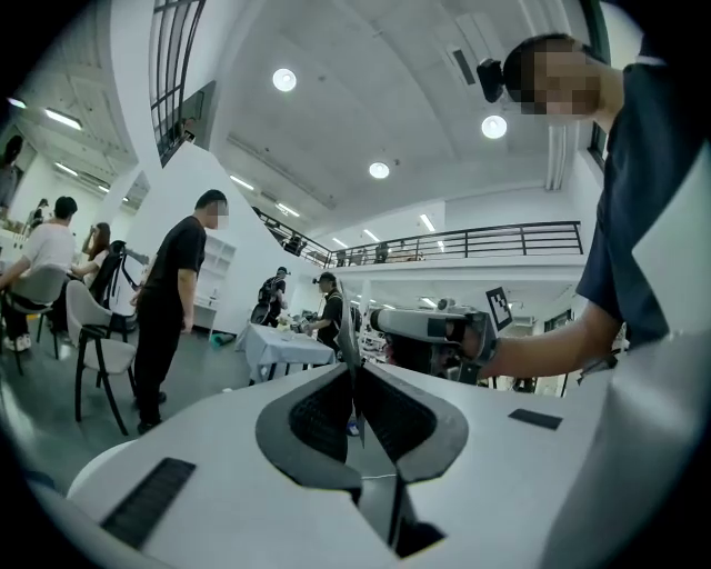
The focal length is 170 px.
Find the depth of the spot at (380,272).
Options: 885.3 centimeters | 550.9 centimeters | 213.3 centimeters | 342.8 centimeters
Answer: 550.9 centimeters
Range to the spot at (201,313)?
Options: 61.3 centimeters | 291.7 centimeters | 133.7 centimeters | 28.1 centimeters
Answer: 291.7 centimeters
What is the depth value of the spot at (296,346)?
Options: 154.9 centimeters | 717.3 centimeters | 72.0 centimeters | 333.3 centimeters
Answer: 154.9 centimeters
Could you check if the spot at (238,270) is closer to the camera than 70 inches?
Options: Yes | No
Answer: No
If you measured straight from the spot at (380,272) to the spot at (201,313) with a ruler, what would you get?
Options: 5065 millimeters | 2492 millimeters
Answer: 5065 millimeters
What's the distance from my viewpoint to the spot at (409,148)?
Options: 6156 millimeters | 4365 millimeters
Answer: 4365 millimeters
